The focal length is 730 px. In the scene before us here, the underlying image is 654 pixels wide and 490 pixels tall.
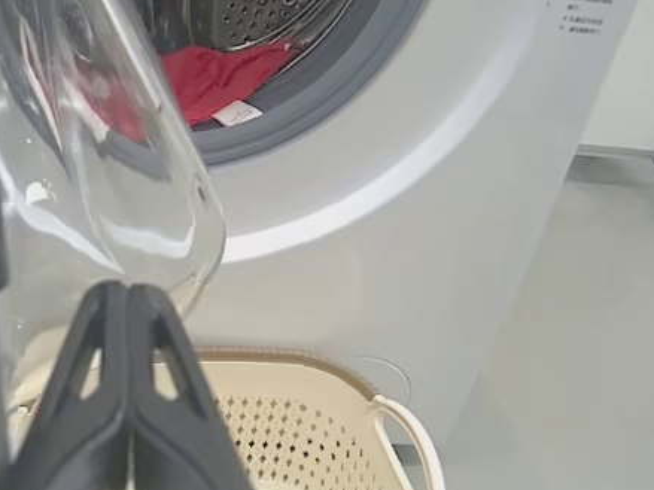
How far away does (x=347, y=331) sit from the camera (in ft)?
1.668

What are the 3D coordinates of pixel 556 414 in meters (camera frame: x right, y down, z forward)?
(0.191, 0.146, 0.737)

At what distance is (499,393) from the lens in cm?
73.6

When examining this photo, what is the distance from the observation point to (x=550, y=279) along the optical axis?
0.906m

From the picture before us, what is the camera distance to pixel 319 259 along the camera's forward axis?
466 mm

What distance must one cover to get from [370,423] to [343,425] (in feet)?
0.065

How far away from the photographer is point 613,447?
726 mm

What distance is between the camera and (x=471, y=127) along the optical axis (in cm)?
43.8

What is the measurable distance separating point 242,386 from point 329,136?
0.599ft

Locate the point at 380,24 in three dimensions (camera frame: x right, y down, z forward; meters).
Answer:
(0.030, -0.124, 0.426)

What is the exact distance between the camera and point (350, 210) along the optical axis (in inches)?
17.94

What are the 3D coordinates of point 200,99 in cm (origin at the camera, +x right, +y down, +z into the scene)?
(-7.8, -9.3, 46.2)

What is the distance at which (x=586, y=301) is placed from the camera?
2.905ft

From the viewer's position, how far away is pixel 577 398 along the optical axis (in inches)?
29.98
